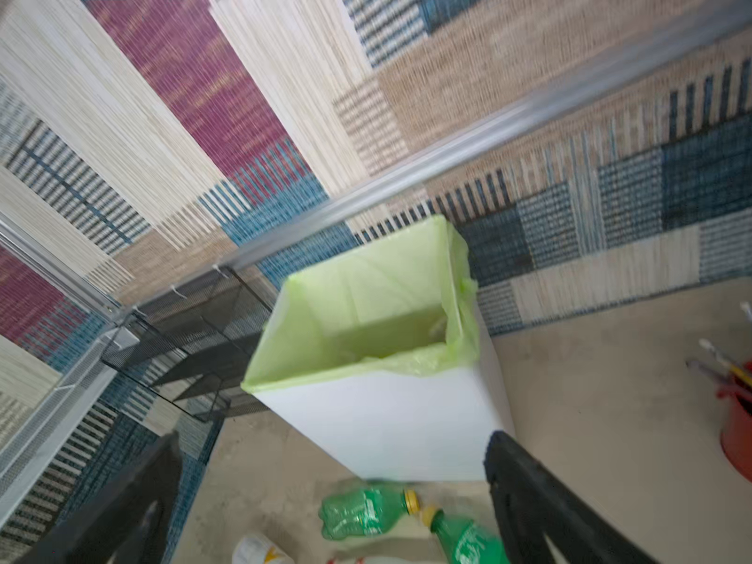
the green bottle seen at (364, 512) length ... 6 inches
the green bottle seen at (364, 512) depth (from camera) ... 19 inches
